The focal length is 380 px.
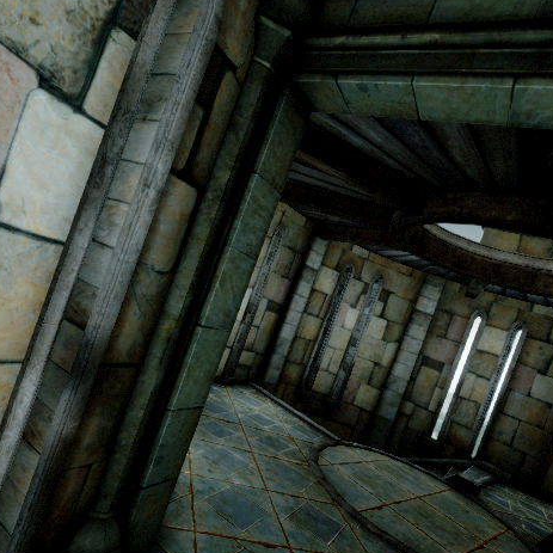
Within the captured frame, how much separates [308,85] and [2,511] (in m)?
3.17

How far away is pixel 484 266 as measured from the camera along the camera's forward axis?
24.1 ft

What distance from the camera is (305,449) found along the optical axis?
609 centimetres

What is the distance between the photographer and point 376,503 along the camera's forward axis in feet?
16.6

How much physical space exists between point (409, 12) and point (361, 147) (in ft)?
7.51

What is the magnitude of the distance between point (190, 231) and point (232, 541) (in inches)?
110

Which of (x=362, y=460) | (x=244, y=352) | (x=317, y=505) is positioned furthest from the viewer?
(x=244, y=352)

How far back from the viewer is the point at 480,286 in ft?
26.3

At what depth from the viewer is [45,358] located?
5.98ft

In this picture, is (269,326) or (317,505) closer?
(317,505)

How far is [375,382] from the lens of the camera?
1008cm

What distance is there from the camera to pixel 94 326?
2.01m

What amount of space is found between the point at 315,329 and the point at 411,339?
2572mm

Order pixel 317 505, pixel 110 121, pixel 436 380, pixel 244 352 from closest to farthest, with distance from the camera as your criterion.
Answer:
1. pixel 110 121
2. pixel 317 505
3. pixel 244 352
4. pixel 436 380

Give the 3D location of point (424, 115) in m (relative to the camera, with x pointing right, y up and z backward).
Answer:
(0.95, 1.02, -2.54)

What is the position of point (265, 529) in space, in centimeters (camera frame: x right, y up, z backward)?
(-11, -250, -360)

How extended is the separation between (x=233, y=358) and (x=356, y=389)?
3729 mm

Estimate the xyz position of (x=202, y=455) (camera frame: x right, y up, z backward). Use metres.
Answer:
(-0.93, -2.26, -4.64)

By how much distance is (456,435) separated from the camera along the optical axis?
931 cm

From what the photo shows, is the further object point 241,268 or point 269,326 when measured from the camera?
point 269,326

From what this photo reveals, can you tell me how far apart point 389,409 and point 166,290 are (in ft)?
29.6

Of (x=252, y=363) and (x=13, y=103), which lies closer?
(x=13, y=103)

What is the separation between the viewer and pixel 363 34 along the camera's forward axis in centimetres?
232
